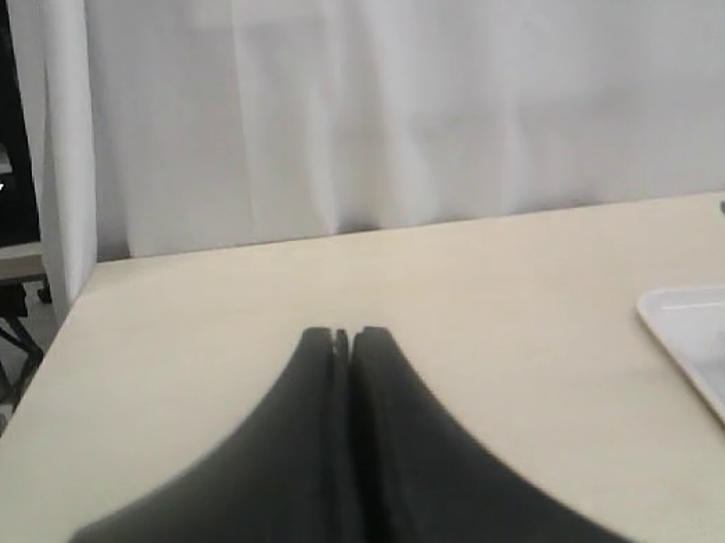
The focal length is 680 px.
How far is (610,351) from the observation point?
0.491 meters

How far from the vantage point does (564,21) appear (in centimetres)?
63.1

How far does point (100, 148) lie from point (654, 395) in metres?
0.503

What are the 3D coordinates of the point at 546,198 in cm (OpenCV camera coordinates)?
(19.4, -7.7, 71.7)

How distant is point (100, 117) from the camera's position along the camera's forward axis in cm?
61.3

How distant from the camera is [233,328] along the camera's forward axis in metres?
0.556

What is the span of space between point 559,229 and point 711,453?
310mm

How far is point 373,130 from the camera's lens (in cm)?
65.0

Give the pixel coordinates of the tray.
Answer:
[720, 356]

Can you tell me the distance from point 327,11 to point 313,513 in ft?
1.934

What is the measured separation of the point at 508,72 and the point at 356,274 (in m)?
0.242

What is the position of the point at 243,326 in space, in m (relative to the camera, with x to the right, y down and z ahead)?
(-0.097, 0.044, 0.556)

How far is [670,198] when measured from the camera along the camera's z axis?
2.358 ft

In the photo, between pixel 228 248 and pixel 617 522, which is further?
pixel 228 248

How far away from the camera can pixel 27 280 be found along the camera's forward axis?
0.742 m

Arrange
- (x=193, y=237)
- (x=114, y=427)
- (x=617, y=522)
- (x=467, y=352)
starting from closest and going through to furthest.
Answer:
1. (x=617, y=522)
2. (x=114, y=427)
3. (x=467, y=352)
4. (x=193, y=237)

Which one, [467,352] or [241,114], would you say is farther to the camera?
[241,114]

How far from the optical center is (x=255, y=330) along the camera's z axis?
551 millimetres
